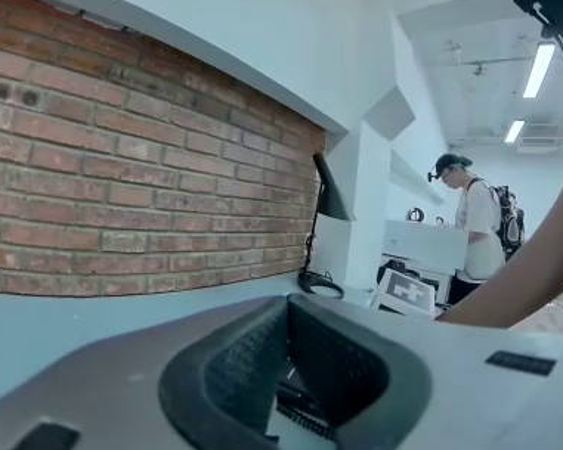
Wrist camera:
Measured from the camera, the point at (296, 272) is 100 centimetres away.
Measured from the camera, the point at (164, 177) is 55 centimetres away.
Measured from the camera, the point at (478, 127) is 349 centimetres away.
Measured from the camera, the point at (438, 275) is 126 centimetres away.
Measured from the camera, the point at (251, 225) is 80 centimetres away.
